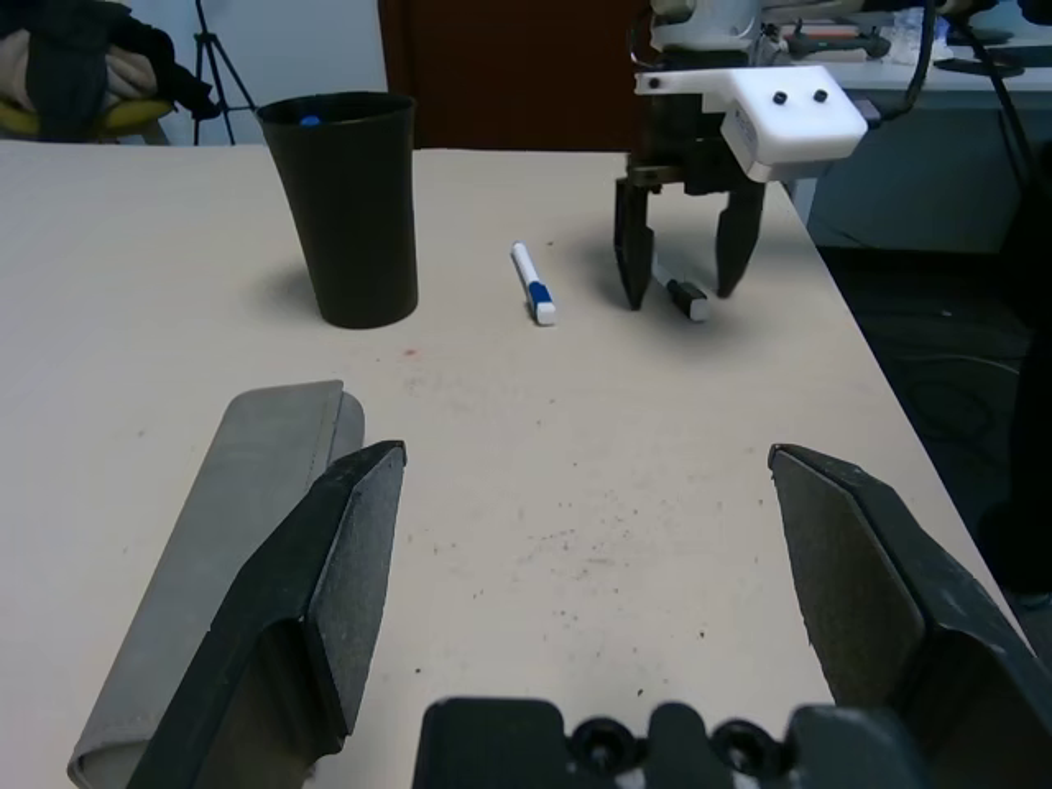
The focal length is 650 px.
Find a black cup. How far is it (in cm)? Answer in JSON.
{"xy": [341, 147], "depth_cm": 30.6}
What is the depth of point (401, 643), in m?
0.205
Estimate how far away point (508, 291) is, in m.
0.410
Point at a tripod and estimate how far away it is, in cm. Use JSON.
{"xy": [209, 45], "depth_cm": 201.3}
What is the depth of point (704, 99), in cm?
29.3
